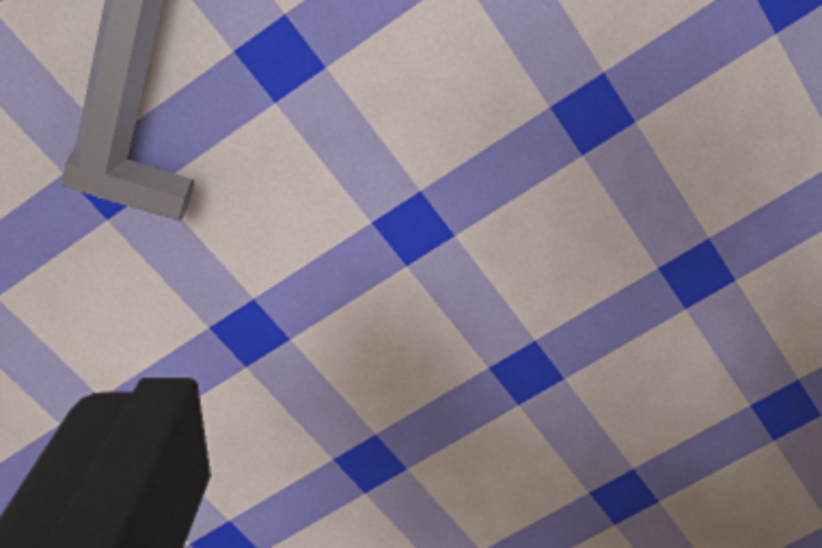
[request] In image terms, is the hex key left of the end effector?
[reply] Yes.
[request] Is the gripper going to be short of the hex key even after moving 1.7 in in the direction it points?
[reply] Yes.
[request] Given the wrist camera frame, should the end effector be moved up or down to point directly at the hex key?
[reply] up
